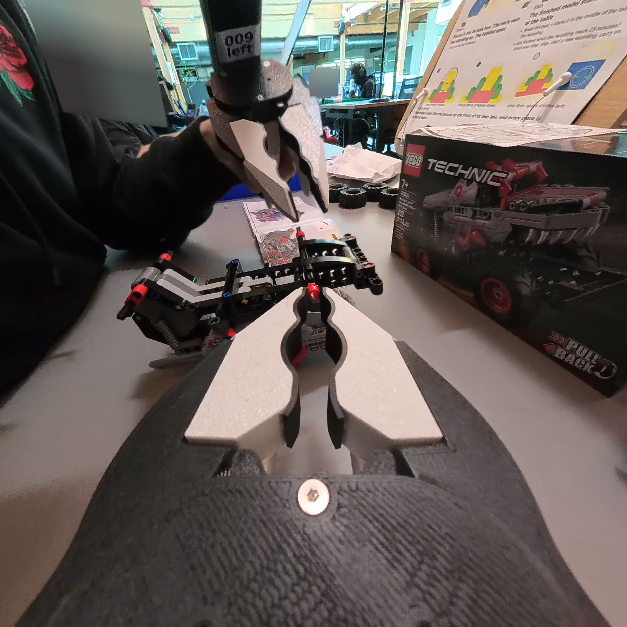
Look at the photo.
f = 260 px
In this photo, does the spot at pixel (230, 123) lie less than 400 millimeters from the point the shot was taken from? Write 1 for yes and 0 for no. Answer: 1
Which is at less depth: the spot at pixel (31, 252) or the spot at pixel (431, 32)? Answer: The spot at pixel (31, 252)
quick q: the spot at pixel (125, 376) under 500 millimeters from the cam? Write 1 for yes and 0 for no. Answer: 1
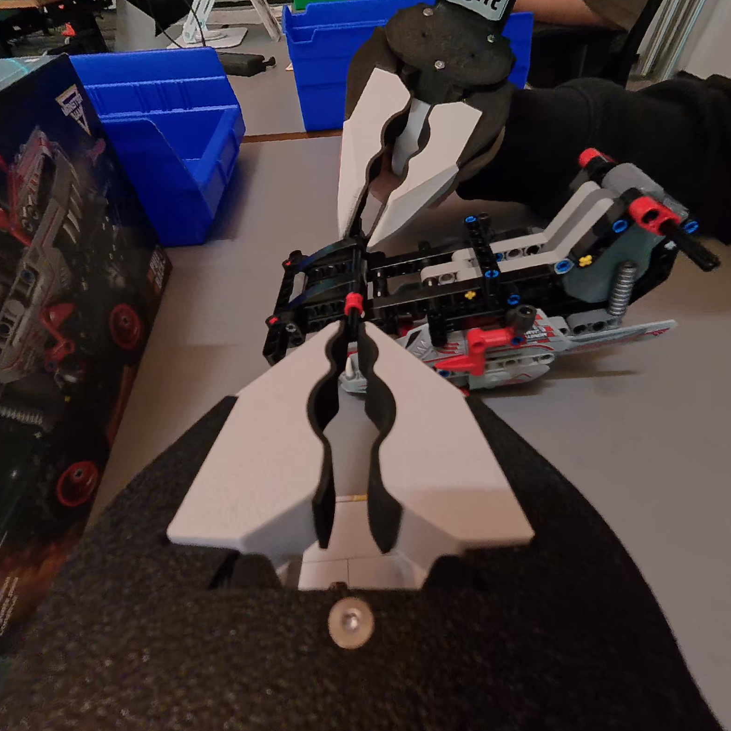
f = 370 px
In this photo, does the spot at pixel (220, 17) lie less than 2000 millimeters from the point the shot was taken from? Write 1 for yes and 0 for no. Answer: 1
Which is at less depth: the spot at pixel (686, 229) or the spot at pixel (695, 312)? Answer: The spot at pixel (686, 229)
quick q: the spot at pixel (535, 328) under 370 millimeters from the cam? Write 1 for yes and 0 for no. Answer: 1
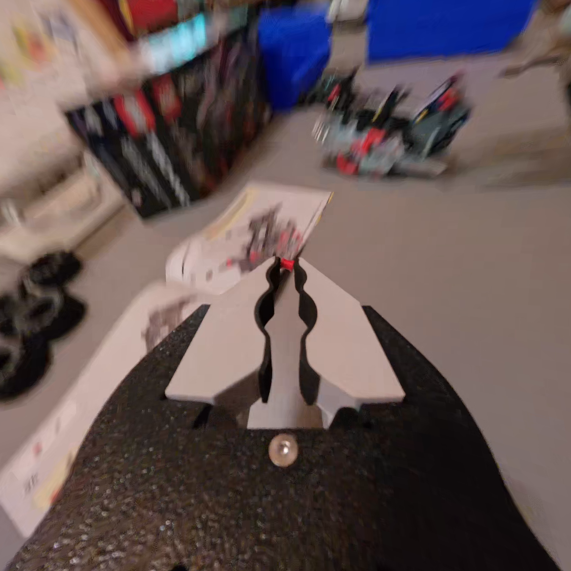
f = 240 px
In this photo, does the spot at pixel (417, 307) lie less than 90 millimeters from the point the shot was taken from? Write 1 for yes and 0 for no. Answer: 0
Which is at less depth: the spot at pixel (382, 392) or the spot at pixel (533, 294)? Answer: The spot at pixel (382, 392)
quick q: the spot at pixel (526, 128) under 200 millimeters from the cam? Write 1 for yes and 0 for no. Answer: 0
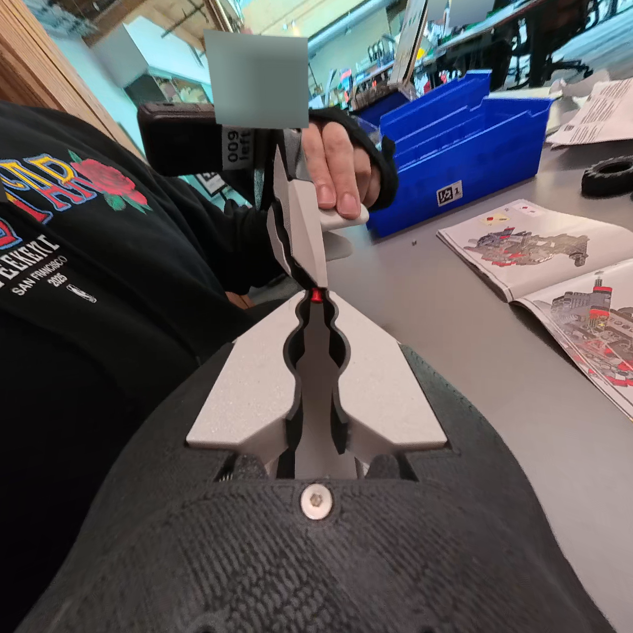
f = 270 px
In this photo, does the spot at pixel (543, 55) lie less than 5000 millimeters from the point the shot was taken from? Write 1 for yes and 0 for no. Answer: 1
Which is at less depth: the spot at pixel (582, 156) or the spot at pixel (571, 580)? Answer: The spot at pixel (571, 580)
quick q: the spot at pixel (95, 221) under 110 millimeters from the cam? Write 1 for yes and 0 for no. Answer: 0
